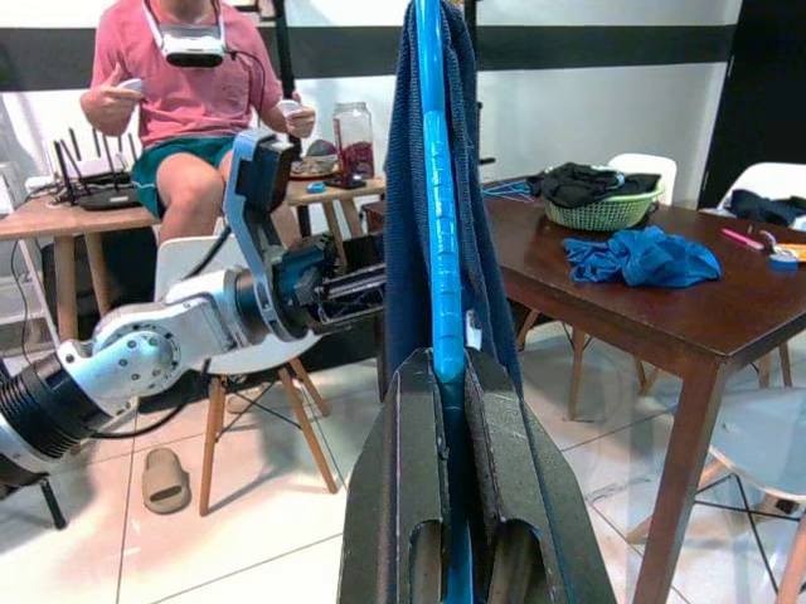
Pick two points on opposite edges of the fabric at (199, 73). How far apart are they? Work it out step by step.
Actual size ≈ 43.2 cm
Edge pixels: (93, 73), (273, 73)
Size in pixels = 273 - 93 = 180 px
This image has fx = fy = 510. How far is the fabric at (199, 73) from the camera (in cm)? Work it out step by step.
Distance = focal length · actual size / size in pixels = 510 · 43.2 / 180 = 122.4 cm
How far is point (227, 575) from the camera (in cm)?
111.2
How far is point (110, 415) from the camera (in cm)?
31.8
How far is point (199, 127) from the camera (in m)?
1.28
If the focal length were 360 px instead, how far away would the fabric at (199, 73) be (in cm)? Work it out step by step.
Distance = focal length · actual size / size in pixels = 360 · 43.2 / 180 = 86.4 cm
